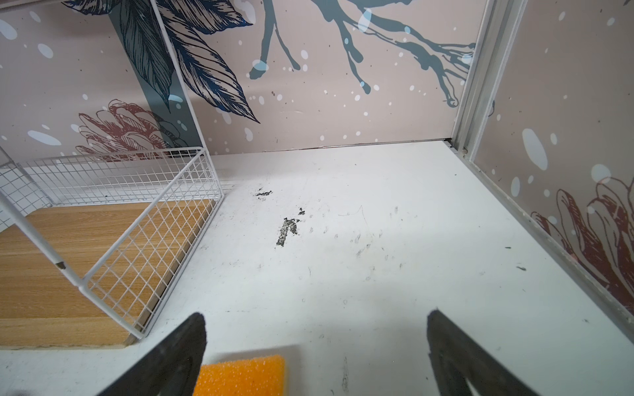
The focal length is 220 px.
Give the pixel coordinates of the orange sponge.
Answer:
[242,375]

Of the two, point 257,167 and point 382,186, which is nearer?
point 382,186

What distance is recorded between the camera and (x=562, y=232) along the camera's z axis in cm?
28.3

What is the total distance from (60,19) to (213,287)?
54.5cm

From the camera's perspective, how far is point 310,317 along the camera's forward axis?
0.667ft

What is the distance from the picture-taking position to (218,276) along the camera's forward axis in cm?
24.4

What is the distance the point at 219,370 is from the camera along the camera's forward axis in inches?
6.39

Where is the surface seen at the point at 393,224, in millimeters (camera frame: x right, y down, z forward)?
(99, 35, 283)

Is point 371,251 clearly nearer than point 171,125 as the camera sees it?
Yes

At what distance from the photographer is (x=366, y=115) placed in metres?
0.47

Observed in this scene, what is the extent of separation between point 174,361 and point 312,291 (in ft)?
0.52

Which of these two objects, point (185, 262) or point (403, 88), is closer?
point (185, 262)

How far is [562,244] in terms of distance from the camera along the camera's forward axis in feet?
0.93

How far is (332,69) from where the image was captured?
0.43 metres

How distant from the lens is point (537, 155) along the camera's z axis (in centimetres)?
31.3

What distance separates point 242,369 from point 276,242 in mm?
132

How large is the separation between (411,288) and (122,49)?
1.999ft

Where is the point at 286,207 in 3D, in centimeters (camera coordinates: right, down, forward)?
(-4.3, 1.7, 32.7)
